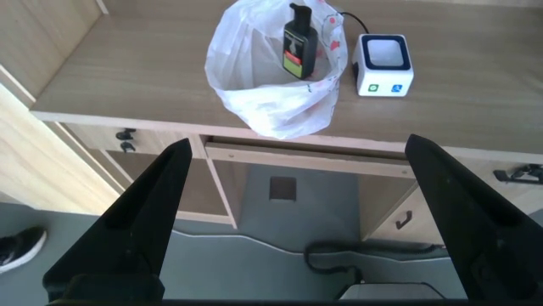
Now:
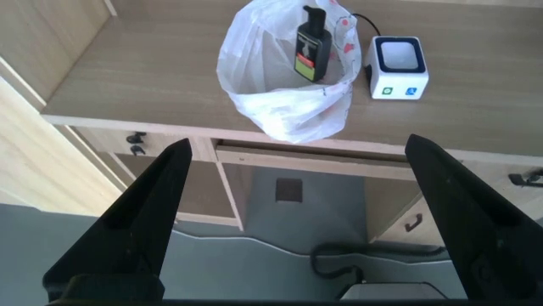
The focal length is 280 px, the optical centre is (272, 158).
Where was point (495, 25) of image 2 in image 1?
[481, 24]
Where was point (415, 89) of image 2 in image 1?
[400, 86]
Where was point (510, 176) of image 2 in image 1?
[495, 172]
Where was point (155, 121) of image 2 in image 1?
[144, 118]
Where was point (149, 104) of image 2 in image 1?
[138, 101]
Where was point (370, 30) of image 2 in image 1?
[358, 28]
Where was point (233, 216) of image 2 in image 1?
[226, 214]
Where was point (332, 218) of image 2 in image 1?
[325, 216]
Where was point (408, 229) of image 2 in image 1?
[399, 226]
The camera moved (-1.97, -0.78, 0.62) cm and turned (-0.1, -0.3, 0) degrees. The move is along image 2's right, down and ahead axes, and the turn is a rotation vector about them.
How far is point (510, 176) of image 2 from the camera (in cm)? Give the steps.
Same point in image 1: (495, 172)
Lens distortion: small
With the camera's turn undone = (495, 172) rotated by (0.1, 0.3, 0) degrees = (497, 172)
Disparity in x = 497 - 510 = -13 px
Pixels from centre = 497 - 272 = 225 px
Depth = (focal length · move right - pixels from centre · move ahead) / disparity = (280 · (-1.97) - 225 · 0.62) / (-13) = (-551.6 - 139.5) / (-13) = -691.1 / (-13) = 53.2 cm
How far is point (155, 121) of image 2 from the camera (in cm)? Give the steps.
Same point in image 1: (144, 118)
Lens distortion: small
With the camera's turn undone = (144, 118) rotated by (0.1, 0.3, 0) degrees = (146, 118)
Disparity in x = 146 - 155 = -9 px, too small to triangulate
Depth by eye ≈ 49.2 cm
